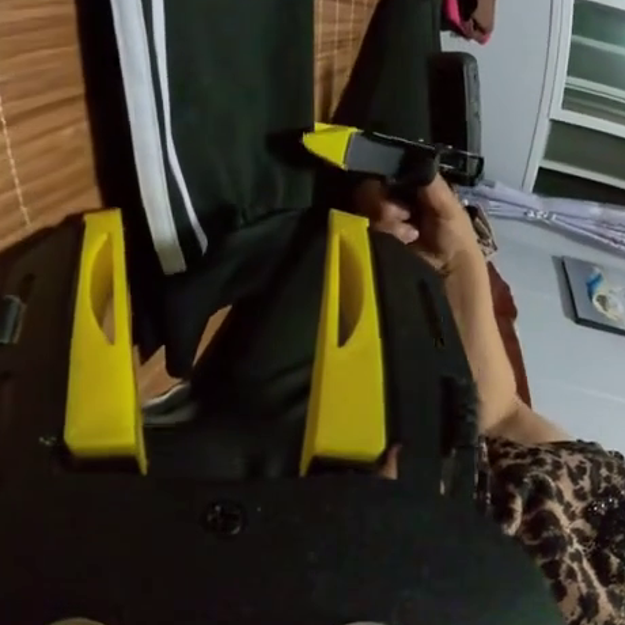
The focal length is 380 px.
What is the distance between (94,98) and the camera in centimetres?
12.3

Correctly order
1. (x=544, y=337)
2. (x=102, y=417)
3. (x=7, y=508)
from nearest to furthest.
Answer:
(x=7, y=508) → (x=102, y=417) → (x=544, y=337)

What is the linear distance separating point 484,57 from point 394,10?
5.497 feet

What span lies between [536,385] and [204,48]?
5.671ft

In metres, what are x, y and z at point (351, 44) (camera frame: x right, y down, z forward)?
(0.067, -0.338, 0.418)

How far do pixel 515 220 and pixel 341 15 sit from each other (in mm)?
2158

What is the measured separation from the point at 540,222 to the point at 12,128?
249.6 cm

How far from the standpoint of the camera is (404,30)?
47.1 centimetres

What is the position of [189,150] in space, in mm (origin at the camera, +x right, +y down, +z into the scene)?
(-62, -83, 178)

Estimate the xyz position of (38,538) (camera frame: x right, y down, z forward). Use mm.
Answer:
(-37, 37, 43)

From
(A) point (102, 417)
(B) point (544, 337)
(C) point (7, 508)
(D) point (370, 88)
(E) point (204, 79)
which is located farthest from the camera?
(B) point (544, 337)

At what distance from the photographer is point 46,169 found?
11.7 cm

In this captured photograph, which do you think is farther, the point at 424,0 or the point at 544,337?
the point at 544,337

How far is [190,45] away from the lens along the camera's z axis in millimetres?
148

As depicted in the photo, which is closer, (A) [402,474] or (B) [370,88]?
(A) [402,474]

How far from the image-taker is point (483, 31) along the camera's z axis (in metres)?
0.754

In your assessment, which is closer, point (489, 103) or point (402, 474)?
point (402, 474)

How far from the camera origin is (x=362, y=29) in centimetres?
44.2

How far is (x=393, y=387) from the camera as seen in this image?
0.082 m

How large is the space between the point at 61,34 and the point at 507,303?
1.924 meters

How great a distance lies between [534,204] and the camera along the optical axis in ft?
6.541

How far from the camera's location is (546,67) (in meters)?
1.627
